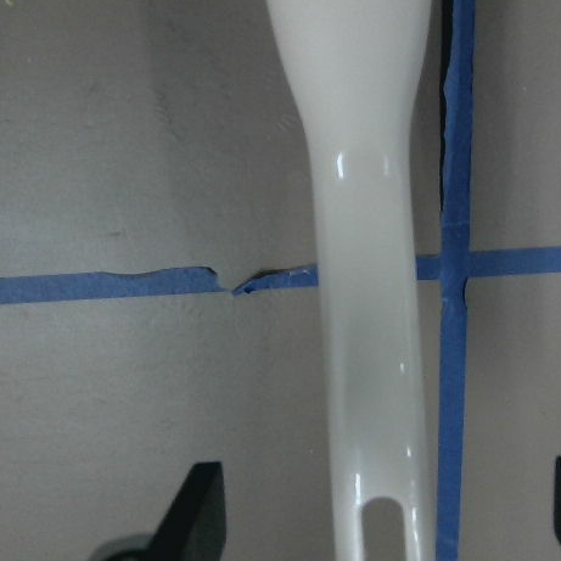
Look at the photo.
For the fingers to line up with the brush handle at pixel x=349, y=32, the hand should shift 1.0cm left.
